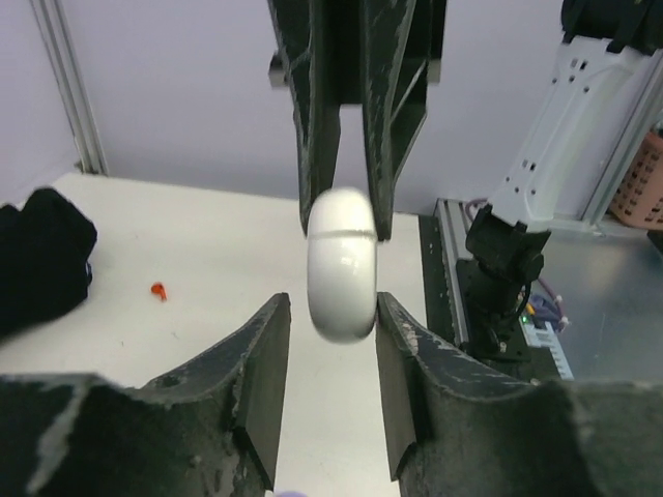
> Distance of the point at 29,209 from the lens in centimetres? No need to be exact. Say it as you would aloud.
Forty-nine centimetres
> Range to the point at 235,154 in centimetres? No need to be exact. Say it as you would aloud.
Eighty-two centimetres
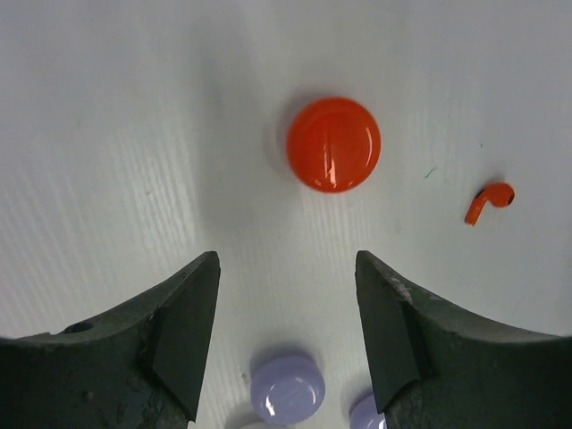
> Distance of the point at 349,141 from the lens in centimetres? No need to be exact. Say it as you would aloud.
Eighteen centimetres
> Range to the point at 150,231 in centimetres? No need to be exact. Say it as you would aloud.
Nineteen centimetres
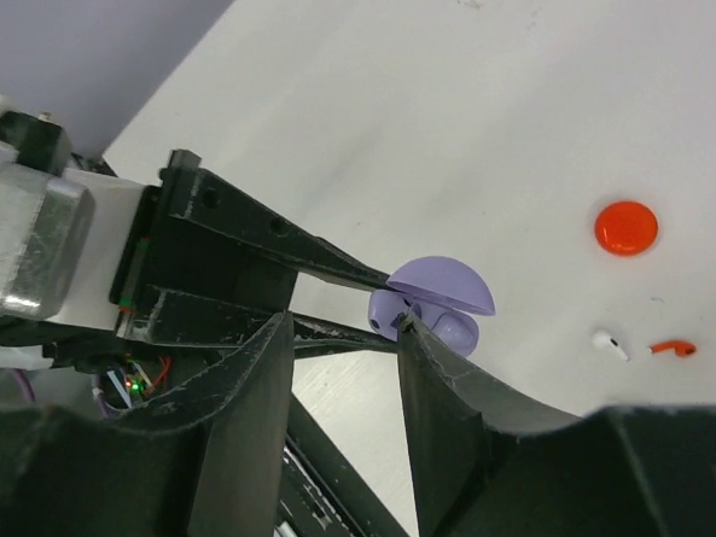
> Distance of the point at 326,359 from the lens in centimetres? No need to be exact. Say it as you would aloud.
Forty-nine centimetres
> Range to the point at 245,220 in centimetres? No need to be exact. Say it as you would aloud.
Nineteen centimetres
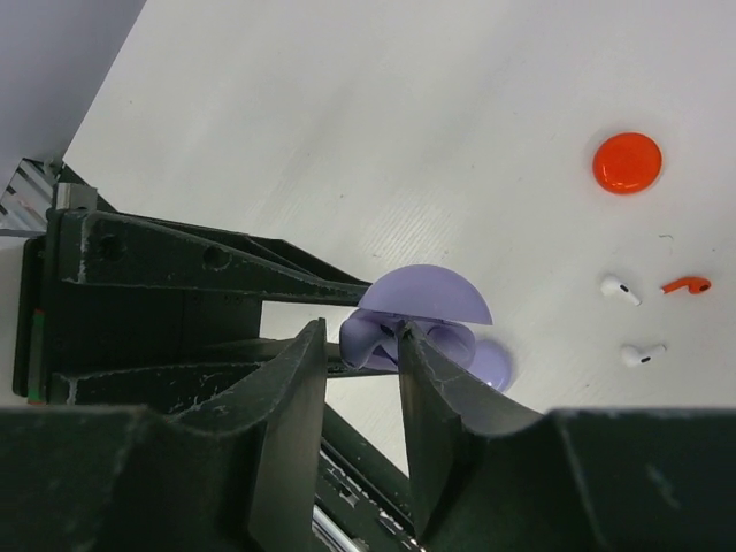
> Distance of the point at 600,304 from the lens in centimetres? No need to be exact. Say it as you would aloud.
Thirty-seven centimetres
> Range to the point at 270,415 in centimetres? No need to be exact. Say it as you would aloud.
Seven centimetres
